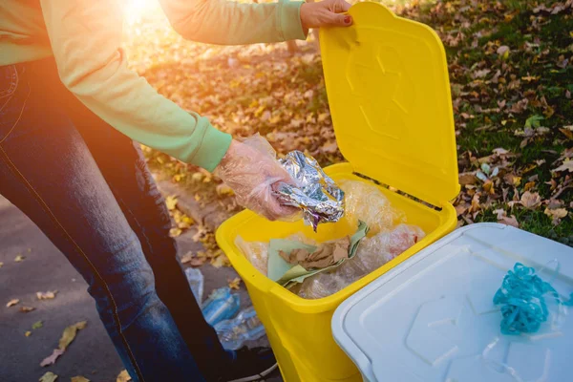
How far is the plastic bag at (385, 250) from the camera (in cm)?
145.2
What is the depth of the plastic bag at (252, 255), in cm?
155.5
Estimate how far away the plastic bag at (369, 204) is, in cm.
163.4
